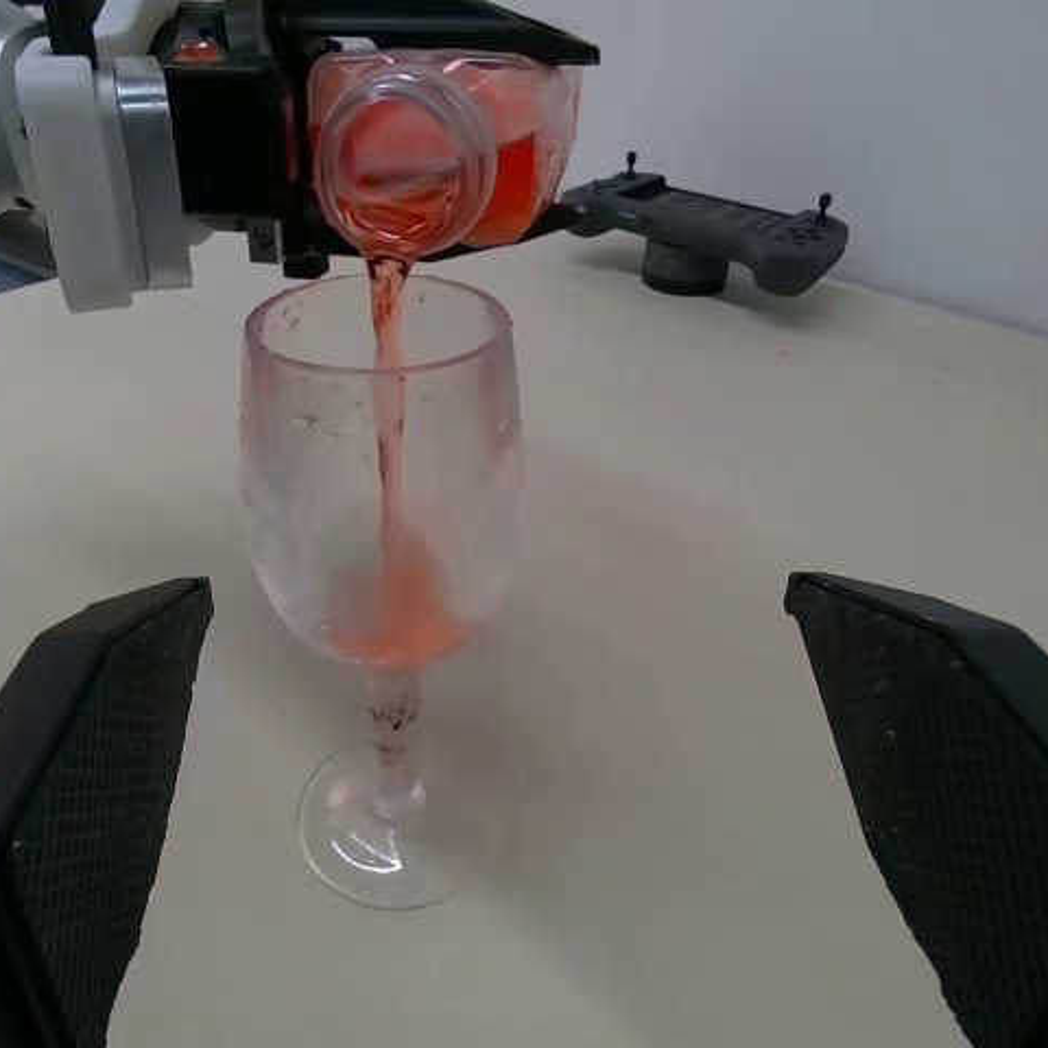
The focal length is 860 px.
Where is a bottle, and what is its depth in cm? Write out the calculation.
Location: (442, 147)
Edge pixels: (444, 53), (444, 247)
Size in the image = 247 − 53 = 194 px
Real size ≈ 4.0 cm
Distance = focal length × real size ÷ size in the image = 860 × 4.0 ÷ 194 = 17.7 cm
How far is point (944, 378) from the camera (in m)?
0.527
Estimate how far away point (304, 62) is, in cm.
19.1
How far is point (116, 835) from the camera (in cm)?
7.3
